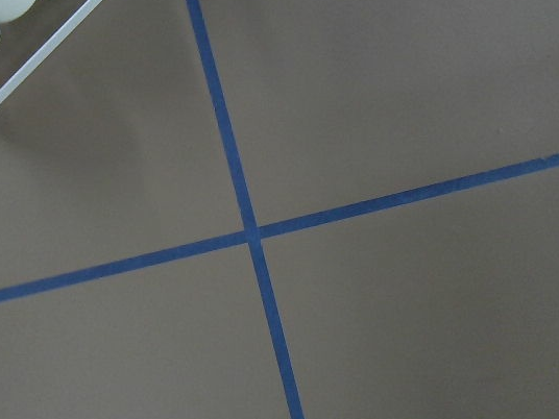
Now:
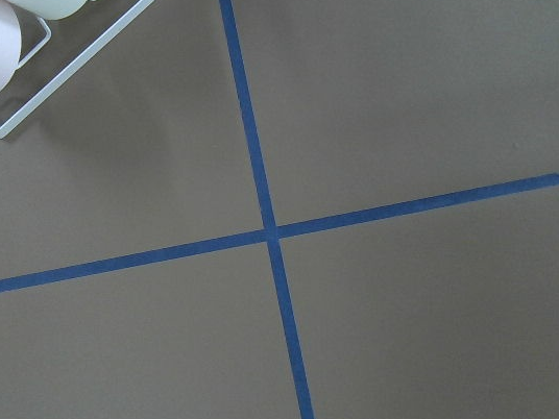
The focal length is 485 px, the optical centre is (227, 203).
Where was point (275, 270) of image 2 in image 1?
[258, 272]
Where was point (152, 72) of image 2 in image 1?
[116, 68]
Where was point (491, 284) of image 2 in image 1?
[476, 273]
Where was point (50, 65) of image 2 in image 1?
[3, 65]
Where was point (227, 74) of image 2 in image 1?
[197, 67]
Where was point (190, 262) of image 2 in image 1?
[168, 269]
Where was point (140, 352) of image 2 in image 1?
[122, 365]
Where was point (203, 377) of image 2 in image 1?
[189, 386]
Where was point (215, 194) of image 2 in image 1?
[191, 196]
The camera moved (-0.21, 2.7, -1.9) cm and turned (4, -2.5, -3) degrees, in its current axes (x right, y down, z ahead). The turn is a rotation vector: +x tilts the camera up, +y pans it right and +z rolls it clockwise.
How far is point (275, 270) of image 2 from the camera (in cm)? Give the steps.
Same point in image 1: (258, 272)
Lens distortion: small
Corrected for the turn = (258, 272) rotated by (-4, 2.5, 3) degrees = (275, 309)
Shift in y = 309 − 270 = 39 px
Pixels from centre = 309 − 203 = 106 px
Depth = (focal length × move down − pixels from centre × move ahead) / shift = (485 × 2.7 − 106 × (-1.9)) / 39 = (1309.5 − (-201.4)) / 39 = 1510.9 / 39 = 38.7 cm
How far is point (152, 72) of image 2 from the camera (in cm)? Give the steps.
Same point in image 1: (116, 68)
Lens distortion: small
Corrected for the turn = (116, 68) rotated by (-4, 2.5, 3) degrees = (146, 100)
Shift in y = 100 − 72 = 28 px
Pixels from centre = 100 − 203 = -103 px
Depth = (focal length × move down − pixels from centre × move ahead) / shift = (485 × 2.7 − (-103) × (-1.9)) / 28 = (1309.5 − 195.7) / 28 = 1113.8 / 28 = 39.8 cm
